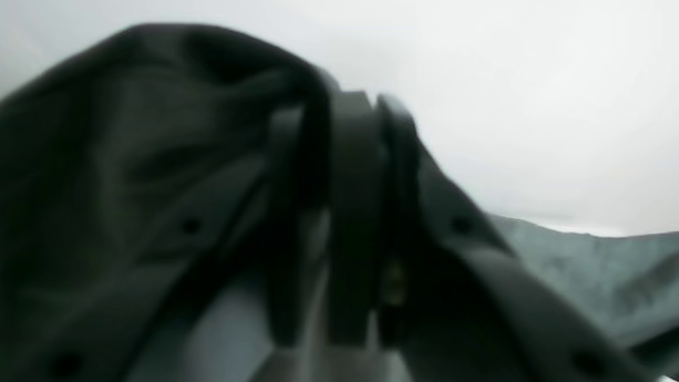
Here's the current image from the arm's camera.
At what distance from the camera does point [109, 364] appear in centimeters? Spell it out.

Six centimetres

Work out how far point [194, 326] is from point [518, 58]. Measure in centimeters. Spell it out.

Sixty-eight centimetres

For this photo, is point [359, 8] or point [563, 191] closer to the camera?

Point [359, 8]

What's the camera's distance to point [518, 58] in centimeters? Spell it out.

Seventy centimetres

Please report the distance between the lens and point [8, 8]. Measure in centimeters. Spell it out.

Fifty-one centimetres

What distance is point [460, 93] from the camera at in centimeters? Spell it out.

Seventy-two centimetres

